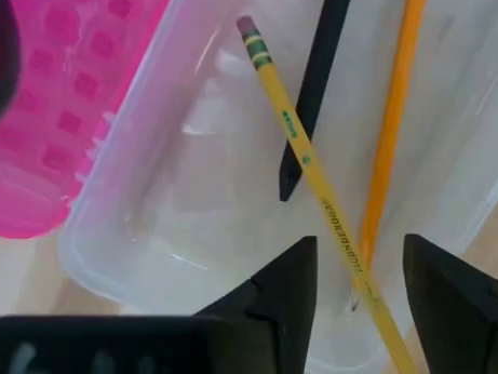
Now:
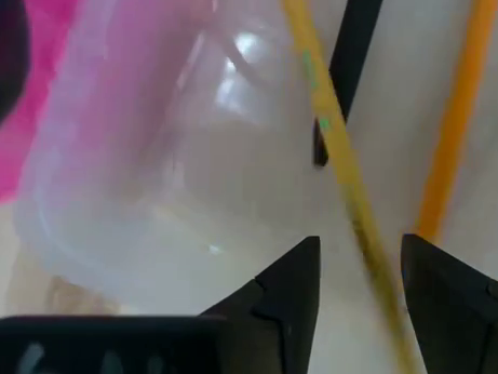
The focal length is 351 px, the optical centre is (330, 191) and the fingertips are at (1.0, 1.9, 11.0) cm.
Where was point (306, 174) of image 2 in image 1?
[272, 206]
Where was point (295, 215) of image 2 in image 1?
[263, 237]
